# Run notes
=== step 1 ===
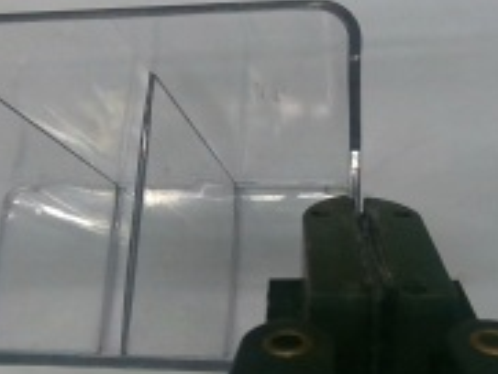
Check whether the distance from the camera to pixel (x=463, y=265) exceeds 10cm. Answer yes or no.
yes

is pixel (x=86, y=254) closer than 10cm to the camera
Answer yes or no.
no

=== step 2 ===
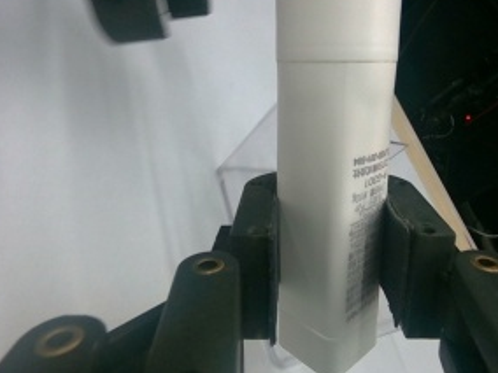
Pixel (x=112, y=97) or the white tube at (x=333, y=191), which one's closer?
Looks like the white tube at (x=333, y=191).

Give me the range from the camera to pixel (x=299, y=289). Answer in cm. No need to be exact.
Looks like 9cm.

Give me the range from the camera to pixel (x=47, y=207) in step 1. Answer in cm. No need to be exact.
Around 22cm.

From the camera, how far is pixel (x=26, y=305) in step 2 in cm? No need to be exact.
It's about 16cm away.

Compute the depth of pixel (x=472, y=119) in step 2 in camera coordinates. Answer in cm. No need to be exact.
Close to 180cm.

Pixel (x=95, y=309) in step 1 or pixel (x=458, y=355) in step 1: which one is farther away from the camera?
Looks like pixel (x=95, y=309) in step 1.

